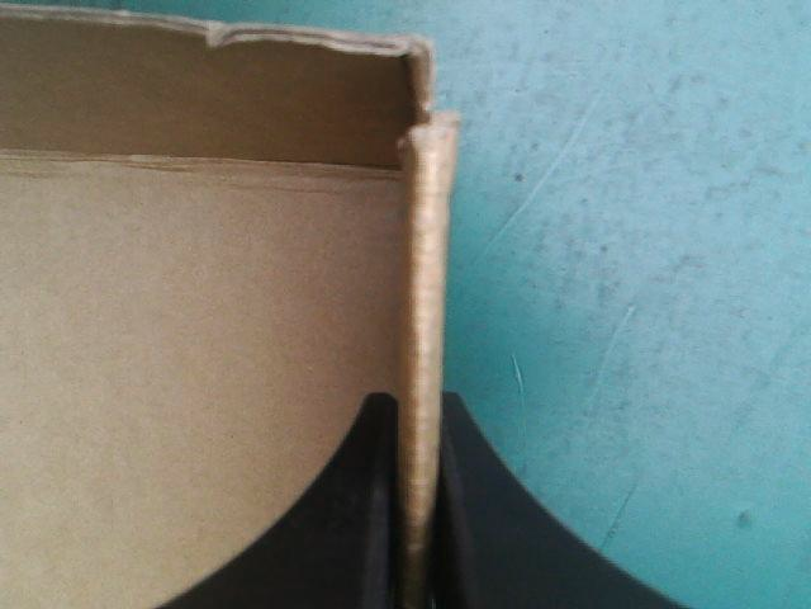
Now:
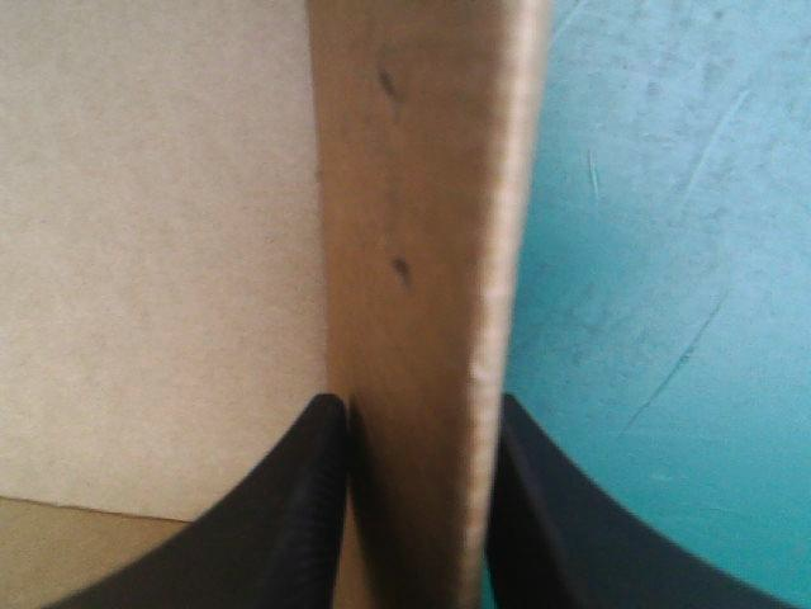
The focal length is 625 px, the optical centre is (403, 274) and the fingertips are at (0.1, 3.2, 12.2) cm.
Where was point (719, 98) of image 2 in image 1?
[613, 312]
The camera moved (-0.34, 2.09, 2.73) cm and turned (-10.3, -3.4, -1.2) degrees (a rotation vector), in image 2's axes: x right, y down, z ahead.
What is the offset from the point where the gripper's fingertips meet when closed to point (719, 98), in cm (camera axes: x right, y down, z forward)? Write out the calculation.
Match in image 1: (613, 312)
Lens distortion: small
Corrected for the turn = (613, 312) rotated by (10.3, 3.4, 1.2) degrees = (657, 204)
Disparity in y = 204 - 98 = 106 px
Pixels from centre = 204 - 274 = -70 px
Depth = (focal length × move down - pixels from centre × move ahead) / disparity = (625 × 2.09 - (-70) × 2.73) / 106 = (1306.25 - (-191.1)) / 106 = 1497.35 / 106 = 14.1 cm
Right of the camera = (x - centre x) × depth / focal length = (719 - 403) × 14.1 / 625 = 7.1 cm
Down from the camera = (y - centre y) × depth / focal length = (98 - 274) × 14.1 / 625 = -4.0 cm
Offset = (right, down, depth) - fingertips = (7.1, -4.0, 14.1) - (0.1, 3.2, 12.2) = (7.0, -7.2, 1.9) cm
Would the fingertips close on that exact spot? no
